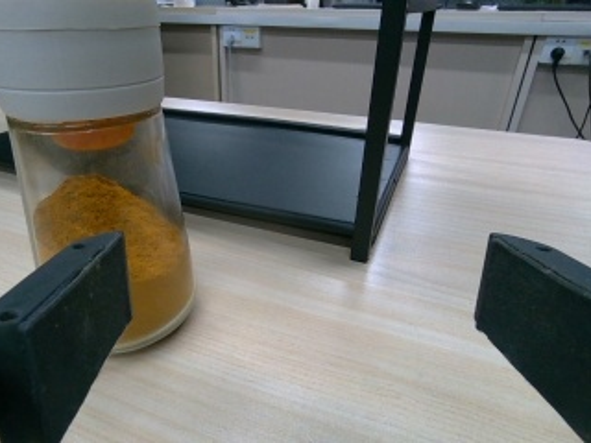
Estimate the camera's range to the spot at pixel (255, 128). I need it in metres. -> 0.462 metres
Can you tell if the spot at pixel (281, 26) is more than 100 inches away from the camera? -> no
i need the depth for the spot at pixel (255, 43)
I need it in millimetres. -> 1638 millimetres
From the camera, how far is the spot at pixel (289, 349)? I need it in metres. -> 0.185 metres
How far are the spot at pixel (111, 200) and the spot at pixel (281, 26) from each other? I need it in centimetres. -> 161.5 centimetres
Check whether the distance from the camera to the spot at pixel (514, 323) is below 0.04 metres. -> no
